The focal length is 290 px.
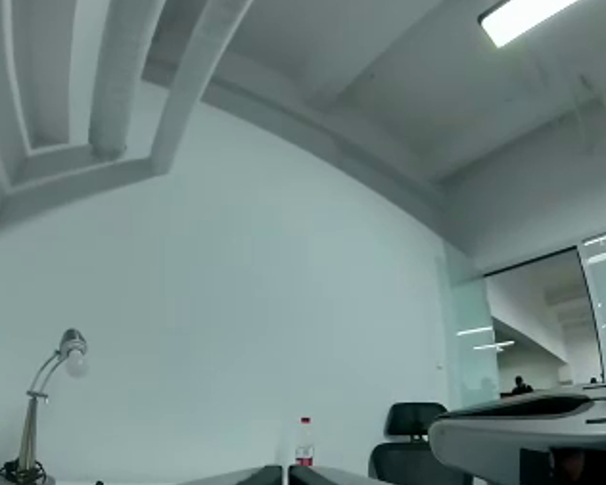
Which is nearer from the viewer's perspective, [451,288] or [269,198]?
[269,198]

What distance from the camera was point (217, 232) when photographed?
1.139 metres

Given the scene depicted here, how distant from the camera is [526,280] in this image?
400.8cm

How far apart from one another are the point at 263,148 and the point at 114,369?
1.237 metres

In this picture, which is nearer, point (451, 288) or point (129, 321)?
point (129, 321)

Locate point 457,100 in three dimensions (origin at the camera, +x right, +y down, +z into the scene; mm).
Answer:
(1368, -1337, 2498)

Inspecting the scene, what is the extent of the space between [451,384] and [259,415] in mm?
1475

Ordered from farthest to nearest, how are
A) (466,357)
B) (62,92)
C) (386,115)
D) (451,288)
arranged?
(386,115) → (451,288) → (466,357) → (62,92)

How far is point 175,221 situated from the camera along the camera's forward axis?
1.056m

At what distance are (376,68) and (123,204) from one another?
7.332 feet

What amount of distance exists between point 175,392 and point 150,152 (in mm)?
944

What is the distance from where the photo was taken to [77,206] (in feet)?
2.831

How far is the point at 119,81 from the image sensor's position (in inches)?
30.37

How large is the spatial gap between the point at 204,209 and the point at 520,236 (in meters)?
2.755

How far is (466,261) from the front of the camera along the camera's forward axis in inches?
98.57

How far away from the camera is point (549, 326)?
4.564 metres

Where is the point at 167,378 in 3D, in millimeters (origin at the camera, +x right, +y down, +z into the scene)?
(-429, 411, 779)

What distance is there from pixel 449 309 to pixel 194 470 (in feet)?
6.540

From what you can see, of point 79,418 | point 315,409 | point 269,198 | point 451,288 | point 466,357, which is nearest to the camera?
point 79,418

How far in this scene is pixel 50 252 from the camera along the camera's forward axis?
748mm

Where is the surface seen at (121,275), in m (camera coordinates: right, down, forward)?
(-0.591, 0.081, 0.852)

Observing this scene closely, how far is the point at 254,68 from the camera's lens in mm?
2098
